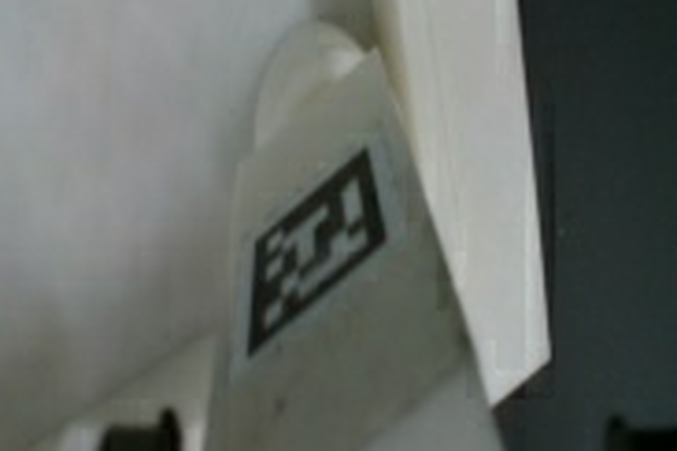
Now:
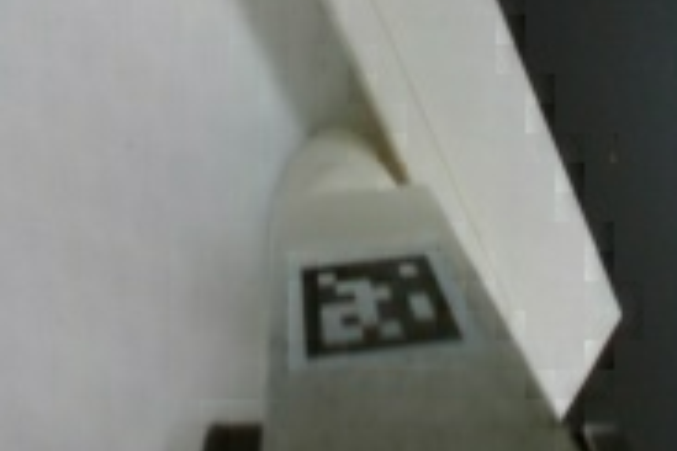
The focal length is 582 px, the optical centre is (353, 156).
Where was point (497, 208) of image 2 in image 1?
[476, 188]
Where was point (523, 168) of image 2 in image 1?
[504, 168]
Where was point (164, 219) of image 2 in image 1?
out of view
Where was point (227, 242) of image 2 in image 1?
[221, 61]
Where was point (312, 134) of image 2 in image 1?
[320, 19]
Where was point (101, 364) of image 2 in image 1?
[74, 89]
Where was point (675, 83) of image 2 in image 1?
[622, 203]
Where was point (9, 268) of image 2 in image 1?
out of view
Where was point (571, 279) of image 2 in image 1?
[520, 294]
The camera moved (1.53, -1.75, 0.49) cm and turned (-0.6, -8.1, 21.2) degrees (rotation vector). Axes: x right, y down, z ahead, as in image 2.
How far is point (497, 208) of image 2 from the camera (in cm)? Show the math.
Match in image 1: (476, 188)
Lens distortion: small, but non-square pixels can throw off triangulation
Depth by eye: about 12.5 cm
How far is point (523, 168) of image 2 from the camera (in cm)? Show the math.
Match in image 1: (504, 168)
Lens distortion: small
Without the rotation = (504, 168) rotated by (0.6, 8.1, -21.2) degrees = (587, 89)
Disparity in y = 89 - 168 = -79 px
Pixels from centre = 89 - 156 = -67 px
Depth = (focal length * move down - pixels from centre * move ahead) / disparity = (582 * (-1.75) - (-67) * 0.49) / (-79) = (-1018.5 - (-32.83)) / (-79) = -985.67 / (-79) = 12.5 cm
